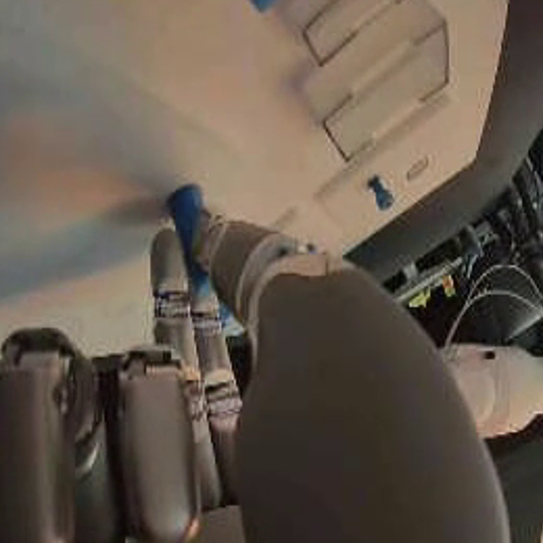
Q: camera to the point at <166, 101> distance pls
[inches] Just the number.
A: 3.9
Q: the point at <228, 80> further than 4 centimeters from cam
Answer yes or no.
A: yes
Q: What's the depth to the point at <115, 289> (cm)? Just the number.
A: 17.7
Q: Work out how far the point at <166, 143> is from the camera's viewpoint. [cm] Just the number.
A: 11.4
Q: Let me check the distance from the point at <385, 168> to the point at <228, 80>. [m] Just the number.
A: 0.144
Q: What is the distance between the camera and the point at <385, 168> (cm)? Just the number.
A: 20.5
